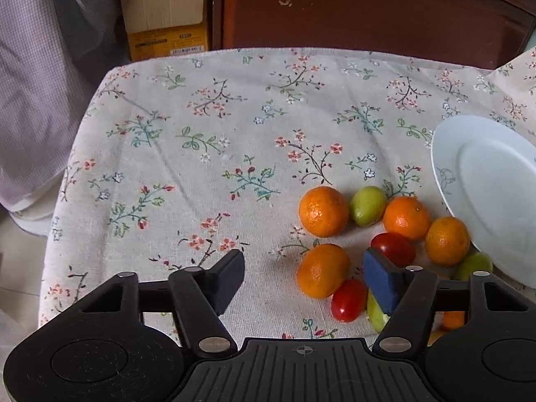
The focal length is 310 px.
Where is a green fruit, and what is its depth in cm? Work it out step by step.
Position in the image: (367, 205)
Edges: (360, 189), (376, 221)
Apparent span = √((376 − 360)² + (221 − 189)²) = 36 px
Physical span ≈ 2.4 cm
Distance = focal length × physical span / apparent span = 310 × 2.4 / 36 = 20.7 cm
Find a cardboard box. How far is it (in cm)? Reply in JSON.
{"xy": [166, 17], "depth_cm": 35.9}
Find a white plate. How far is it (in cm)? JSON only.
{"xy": [514, 204], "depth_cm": 24.4}
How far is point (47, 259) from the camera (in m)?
0.149
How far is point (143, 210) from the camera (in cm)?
18.9
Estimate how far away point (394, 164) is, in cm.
25.4
